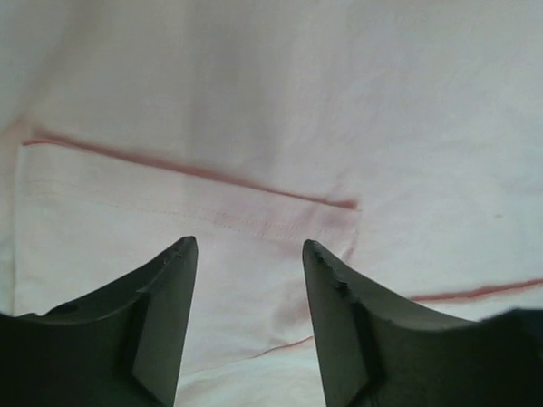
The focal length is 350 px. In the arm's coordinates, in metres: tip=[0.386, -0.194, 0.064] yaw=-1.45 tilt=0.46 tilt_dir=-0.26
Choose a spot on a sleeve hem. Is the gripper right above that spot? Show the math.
Sleeve hem: at (190, 194)
Going straight down, the gripper lands at: (234, 199)
Offset right in the image ~ -0.024 m
Offset up in the image ~ 0.004 m
Image right, in the arm's axes = (cos(yaw), sin(yaw)) = (cos(-1.45), sin(-1.45)) = (0.121, -0.993)
Image up, in the arm's axes = (-sin(yaw), cos(yaw)) = (0.993, 0.121)
Move = offset right * image right + offset up * image up = -0.024 * (0.121, -0.993) + 0.004 * (0.993, 0.121) = (0.001, 0.024) m
Goal = tip + move = (0.386, -0.194) + (0.001, 0.024) = (0.387, -0.170) m
Length of the move = sqrt(0.001**2 + 0.024**2) = 0.024 m
Lined up (within 0.02 m)? 0.024 >= 0.02, so no
